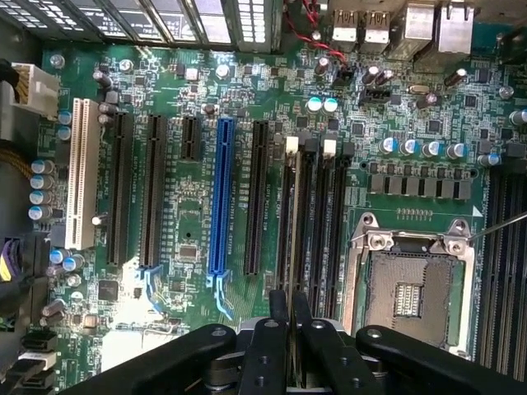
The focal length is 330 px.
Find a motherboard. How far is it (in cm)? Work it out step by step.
Position in the image: (222, 178)
Endpoints: (39, 216), (484, 218)
Size in the image = √((484 - 39)² + (218 - 216)²) = 445 px
True size ≈ 26.6 cm
Distance from the camera = focal length · true size / size in the image = 330 · 26.6 / 445 = 19.7 cm
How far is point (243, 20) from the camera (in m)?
0.16
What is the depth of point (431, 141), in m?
0.19
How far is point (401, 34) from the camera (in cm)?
17.0
